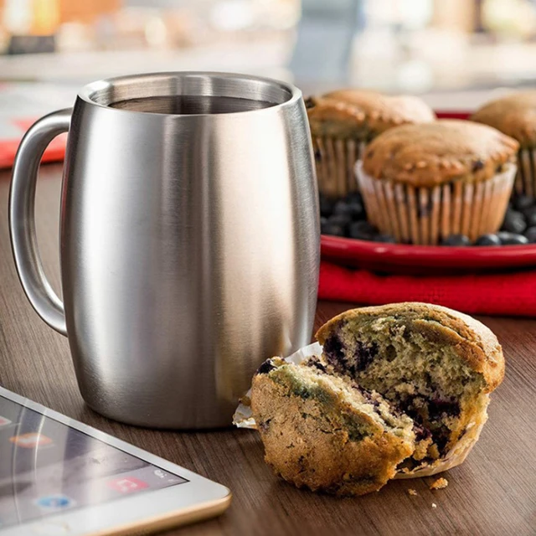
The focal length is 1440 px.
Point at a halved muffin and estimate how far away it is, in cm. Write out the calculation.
Pixel: (420, 372)
Opposite edges: (352, 310), (481, 429)
Size in the image = sqrt((481 - 352)^2 + (429 - 310)^2) = 176 px
Actual size: about 5.6 cm
Distance = focal length * actual size / size in the image = 1440 * 5.6 / 176 = 45.8 cm
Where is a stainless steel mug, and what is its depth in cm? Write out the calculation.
Pixel: (175, 239)
Opposite edges: (160, 425), (190, 73)
Size in the image = sqrt((190 - 160)^2 + (425 - 73)^2) = 353 px
Actual size: about 11.4 cm
Distance = focal length * actual size / size in the image = 1440 * 11.4 / 353 = 46.5 cm
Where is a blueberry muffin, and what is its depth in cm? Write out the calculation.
Pixel: (378, 399)
Opposite edges: (265, 441), (501, 351)
Size in the image = sqrt((501 - 265)^2 + (441 - 351)^2) = 253 px
Actual size: about 7.9 cm
Distance = focal length * actual size / size in the image = 1440 * 7.9 / 253 = 45.0 cm
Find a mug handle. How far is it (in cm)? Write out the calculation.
Pixel: (28, 217)
Opposite edges: (34, 123), (46, 322)
Size in the image = sqrt((46 - 34)^2 + (322 - 123)^2) = 199 px
Actual size: about 6.9 cm
Distance = focal length * actual size / size in the image = 1440 * 6.9 / 199 = 49.9 cm
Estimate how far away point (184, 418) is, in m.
0.475
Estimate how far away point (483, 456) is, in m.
0.472
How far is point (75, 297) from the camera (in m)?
0.476
